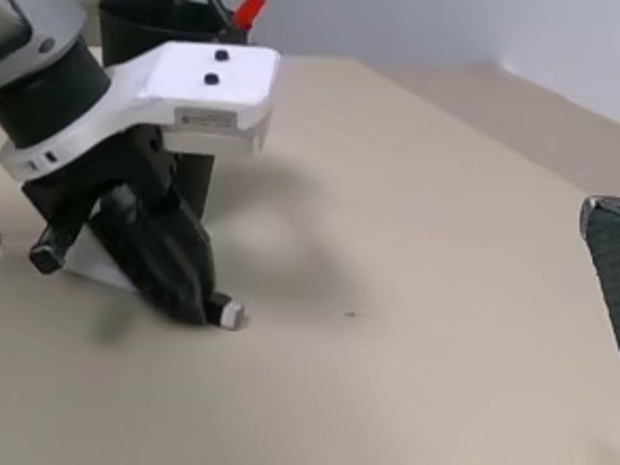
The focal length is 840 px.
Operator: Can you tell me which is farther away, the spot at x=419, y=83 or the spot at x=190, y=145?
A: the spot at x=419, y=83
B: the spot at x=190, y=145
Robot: A
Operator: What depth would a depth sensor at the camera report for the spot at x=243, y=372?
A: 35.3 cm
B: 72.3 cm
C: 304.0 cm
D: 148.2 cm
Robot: A
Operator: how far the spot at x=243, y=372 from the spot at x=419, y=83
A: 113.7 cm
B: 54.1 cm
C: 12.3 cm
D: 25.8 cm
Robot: B
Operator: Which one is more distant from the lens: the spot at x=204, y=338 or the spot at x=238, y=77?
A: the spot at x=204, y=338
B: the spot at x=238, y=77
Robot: A
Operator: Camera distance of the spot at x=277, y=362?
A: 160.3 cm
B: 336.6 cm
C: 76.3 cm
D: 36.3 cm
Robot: D
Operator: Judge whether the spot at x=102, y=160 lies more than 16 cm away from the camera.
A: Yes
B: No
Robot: A
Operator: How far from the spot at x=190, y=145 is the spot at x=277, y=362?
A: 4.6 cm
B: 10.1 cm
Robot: B
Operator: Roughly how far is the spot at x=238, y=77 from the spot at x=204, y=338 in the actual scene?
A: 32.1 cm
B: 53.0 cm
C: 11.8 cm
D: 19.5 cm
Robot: C
